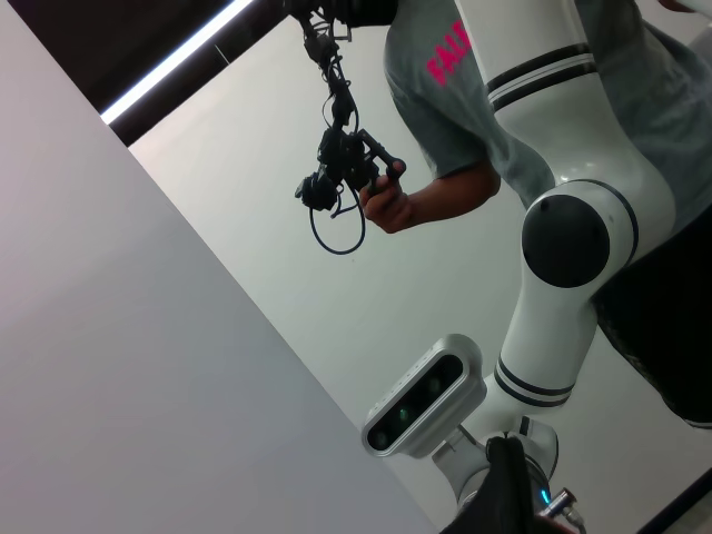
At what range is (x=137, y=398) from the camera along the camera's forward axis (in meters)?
0.797

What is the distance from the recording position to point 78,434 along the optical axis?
78.6cm

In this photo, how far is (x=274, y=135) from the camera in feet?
9.583

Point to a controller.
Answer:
(346, 167)

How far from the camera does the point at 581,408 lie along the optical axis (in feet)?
8.388

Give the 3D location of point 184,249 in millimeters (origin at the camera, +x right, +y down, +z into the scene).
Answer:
(-206, -25, 852)

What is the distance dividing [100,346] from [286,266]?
1.851 meters

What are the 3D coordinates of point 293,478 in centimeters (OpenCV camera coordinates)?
(-6.2, 23.6, 76.7)

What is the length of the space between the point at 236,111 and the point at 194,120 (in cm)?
19.4

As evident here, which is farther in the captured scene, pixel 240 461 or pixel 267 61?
pixel 267 61

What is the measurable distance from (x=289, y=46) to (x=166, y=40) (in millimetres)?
1511

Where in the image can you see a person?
(451, 111)

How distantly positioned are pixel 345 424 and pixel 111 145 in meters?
0.475

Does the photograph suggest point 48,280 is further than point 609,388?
No

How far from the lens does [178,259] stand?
2.780 ft

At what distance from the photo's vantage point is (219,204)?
2.819 metres

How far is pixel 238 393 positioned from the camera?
79.7 cm

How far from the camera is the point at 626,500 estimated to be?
249.2 cm

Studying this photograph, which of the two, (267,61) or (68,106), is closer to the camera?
(68,106)
